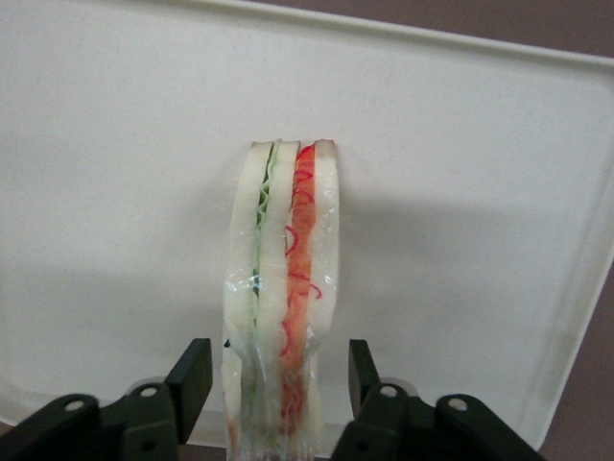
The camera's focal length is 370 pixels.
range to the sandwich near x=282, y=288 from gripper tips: 1.3 in
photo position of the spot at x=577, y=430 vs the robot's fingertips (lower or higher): lower
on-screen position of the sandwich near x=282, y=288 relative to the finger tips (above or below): above
